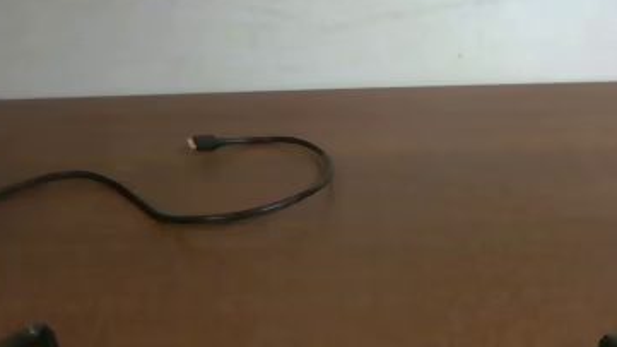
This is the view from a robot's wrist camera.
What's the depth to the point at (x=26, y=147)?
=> around 54.2 centimetres
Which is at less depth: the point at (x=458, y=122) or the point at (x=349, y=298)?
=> the point at (x=349, y=298)
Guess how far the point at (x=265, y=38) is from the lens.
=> around 60.1 centimetres
